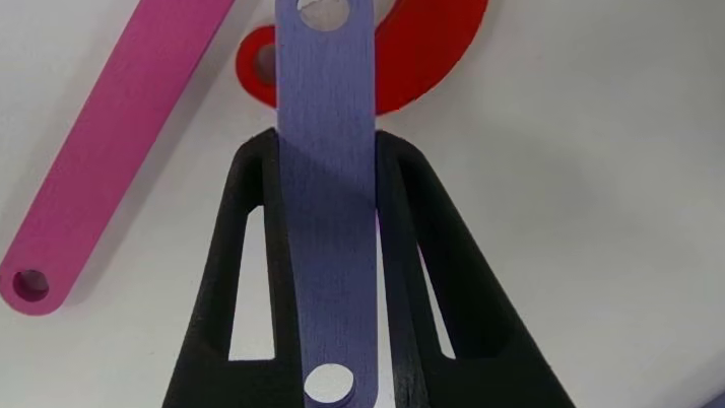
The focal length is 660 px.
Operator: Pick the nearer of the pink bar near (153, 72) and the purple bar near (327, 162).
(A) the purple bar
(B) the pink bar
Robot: A
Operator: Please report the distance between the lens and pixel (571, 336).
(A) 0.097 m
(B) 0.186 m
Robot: B
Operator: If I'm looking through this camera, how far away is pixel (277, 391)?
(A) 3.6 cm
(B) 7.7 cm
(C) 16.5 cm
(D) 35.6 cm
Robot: B
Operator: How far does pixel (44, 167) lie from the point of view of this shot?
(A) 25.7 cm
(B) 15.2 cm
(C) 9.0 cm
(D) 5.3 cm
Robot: B
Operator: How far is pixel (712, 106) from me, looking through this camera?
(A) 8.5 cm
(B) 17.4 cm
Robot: B
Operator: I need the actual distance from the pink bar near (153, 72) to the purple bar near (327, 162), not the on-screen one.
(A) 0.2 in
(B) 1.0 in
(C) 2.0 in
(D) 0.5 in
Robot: C
